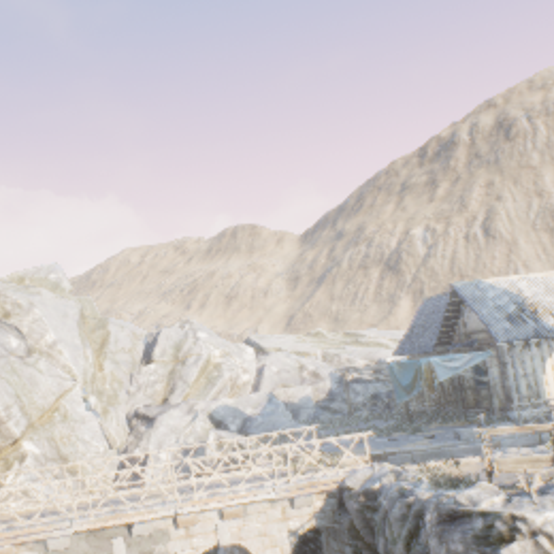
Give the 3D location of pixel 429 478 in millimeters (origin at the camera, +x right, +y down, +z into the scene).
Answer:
(3954, 5558, 19106)

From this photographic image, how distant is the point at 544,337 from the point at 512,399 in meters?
3.04

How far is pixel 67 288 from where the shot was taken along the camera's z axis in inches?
1725

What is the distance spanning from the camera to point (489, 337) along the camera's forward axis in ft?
109

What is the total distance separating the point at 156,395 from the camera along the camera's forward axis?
40278 mm

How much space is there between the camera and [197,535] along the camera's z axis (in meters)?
19.5

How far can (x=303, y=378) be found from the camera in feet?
149

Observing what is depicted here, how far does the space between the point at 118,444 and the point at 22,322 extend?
9.45 metres

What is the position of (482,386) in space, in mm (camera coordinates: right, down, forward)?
(9192, 5289, 33422)

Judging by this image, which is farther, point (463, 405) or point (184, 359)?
point (184, 359)

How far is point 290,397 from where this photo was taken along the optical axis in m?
42.6

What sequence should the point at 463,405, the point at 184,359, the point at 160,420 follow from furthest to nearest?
the point at 184,359 → the point at 160,420 → the point at 463,405

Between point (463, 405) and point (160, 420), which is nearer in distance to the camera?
point (463, 405)

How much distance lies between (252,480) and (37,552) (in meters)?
7.36

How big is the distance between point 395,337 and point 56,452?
31931 millimetres

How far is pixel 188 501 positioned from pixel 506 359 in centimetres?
1781

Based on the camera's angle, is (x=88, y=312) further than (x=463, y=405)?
Yes

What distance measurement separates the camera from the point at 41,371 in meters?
36.3

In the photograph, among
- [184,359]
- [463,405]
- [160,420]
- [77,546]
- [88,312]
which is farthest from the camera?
[88,312]

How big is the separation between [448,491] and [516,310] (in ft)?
58.6

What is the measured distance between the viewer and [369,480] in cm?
2012

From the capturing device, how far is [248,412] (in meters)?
38.7

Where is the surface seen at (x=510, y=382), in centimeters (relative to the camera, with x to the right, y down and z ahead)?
(984, 480, 3166)
